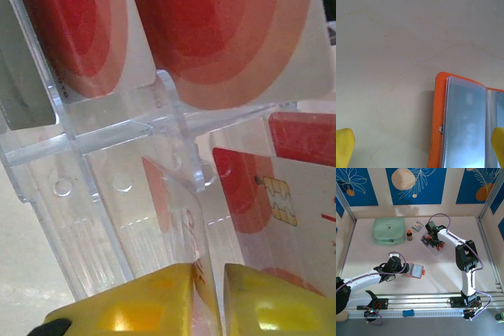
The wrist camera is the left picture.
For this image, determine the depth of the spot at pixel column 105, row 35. Close to 7.9 cm.
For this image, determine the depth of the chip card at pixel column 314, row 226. Close to 7.1 cm.
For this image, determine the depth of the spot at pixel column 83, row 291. Close to 15.8 cm.
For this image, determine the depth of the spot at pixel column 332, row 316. Close to 6.4 cm.
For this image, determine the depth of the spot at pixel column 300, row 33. Close to 5.4 cm.
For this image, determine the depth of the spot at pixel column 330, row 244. Close to 6.9 cm.
